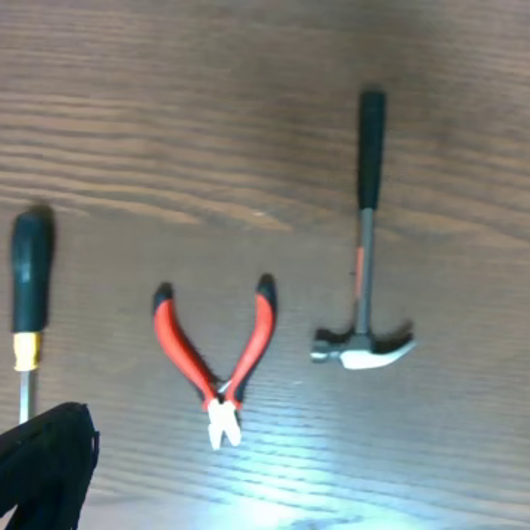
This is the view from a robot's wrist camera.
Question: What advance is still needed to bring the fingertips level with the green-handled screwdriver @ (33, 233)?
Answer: ~20.6 centimetres

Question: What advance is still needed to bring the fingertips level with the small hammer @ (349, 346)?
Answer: ~18.0 centimetres

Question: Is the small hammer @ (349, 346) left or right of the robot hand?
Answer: right

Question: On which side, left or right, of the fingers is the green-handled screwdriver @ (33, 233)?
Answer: left

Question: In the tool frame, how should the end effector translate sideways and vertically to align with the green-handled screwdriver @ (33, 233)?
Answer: 18.6 centimetres to the left; 4.1 centimetres down

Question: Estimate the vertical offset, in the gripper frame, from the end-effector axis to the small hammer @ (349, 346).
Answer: 10.8 centimetres down

